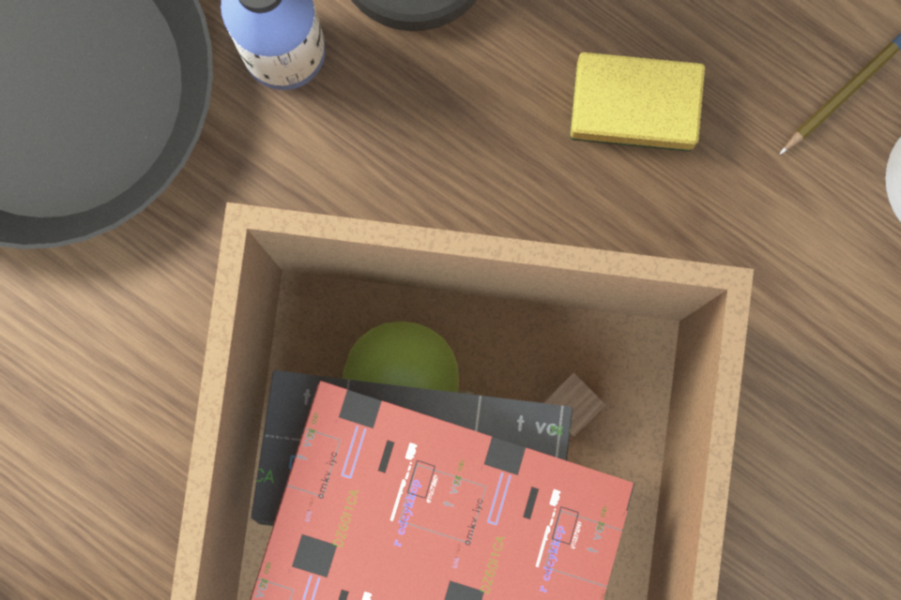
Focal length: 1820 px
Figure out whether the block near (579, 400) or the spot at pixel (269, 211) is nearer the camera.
the spot at pixel (269, 211)
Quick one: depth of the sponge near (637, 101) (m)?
1.22 meters
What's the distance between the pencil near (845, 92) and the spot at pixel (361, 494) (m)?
0.45 meters
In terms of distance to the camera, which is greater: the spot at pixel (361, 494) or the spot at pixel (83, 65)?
the spot at pixel (83, 65)
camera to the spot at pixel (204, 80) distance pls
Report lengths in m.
1.22 meters
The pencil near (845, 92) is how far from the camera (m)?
1.25 meters
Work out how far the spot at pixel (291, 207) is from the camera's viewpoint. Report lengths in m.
1.25 meters
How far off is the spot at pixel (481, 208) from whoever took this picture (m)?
1.25 meters
